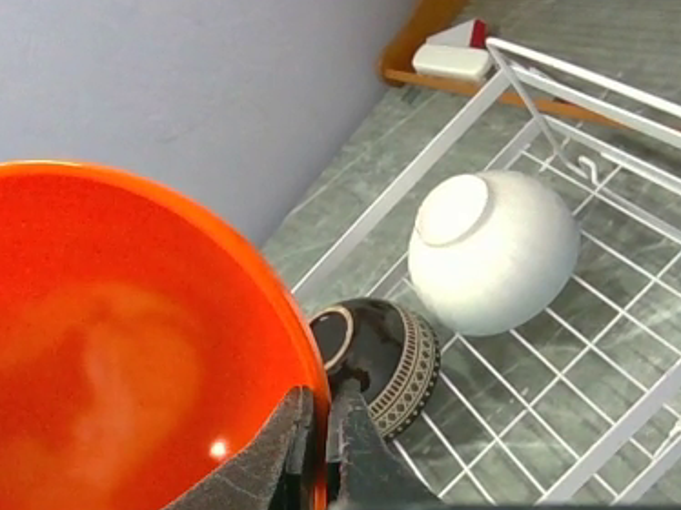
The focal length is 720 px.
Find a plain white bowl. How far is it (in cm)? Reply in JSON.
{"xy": [494, 248], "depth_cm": 43.8}
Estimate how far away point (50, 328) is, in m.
0.17
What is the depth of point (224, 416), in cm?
17.7
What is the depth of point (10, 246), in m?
0.16
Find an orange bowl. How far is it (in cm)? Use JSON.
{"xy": [60, 341], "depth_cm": 17.6}
